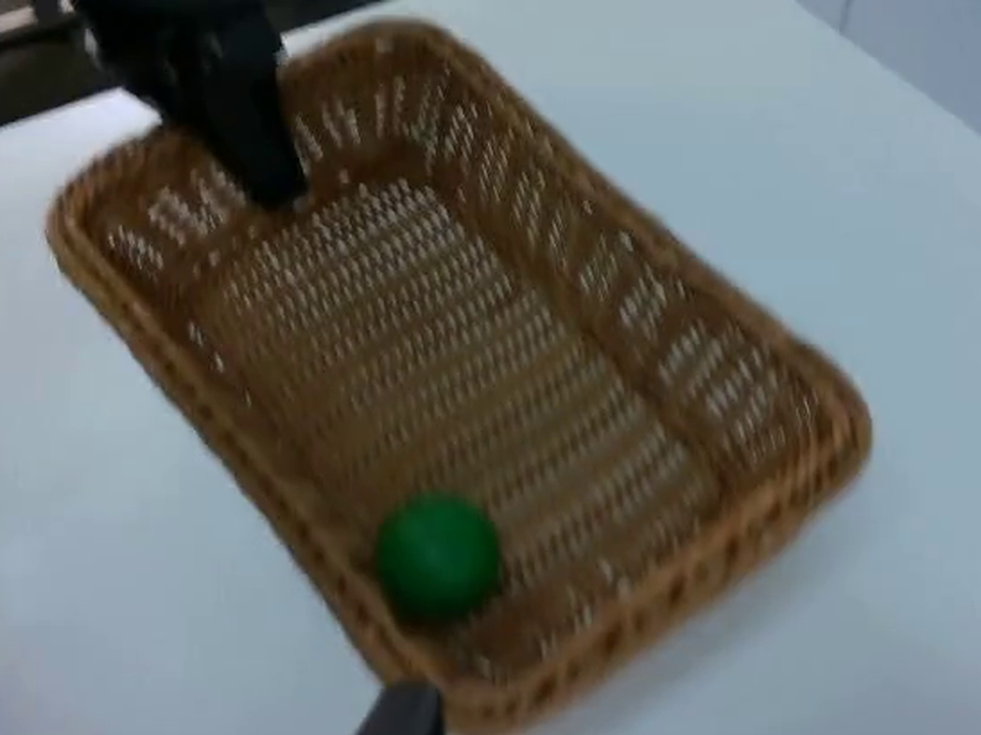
Prompt: how wide is the green ball, more than 3.9 centimeters?
Response: yes

Prompt: How far off is the green ball from whoever took this picture?
Response: 45.6 centimeters

